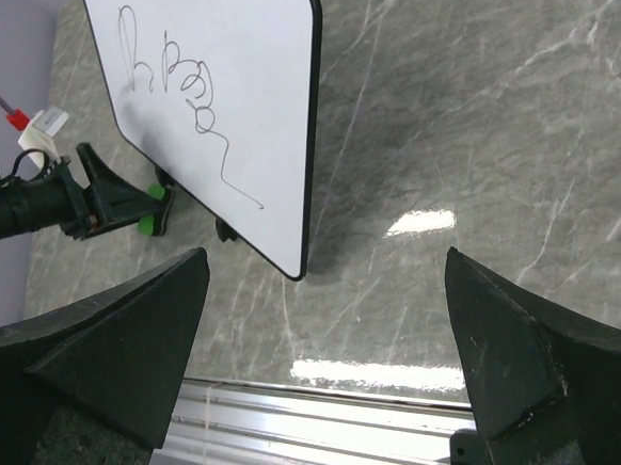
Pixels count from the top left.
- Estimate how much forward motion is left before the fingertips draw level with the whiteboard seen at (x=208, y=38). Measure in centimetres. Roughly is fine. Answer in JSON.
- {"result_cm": 27}
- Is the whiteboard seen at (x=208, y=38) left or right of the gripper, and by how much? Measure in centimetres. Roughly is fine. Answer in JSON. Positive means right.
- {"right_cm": -11}
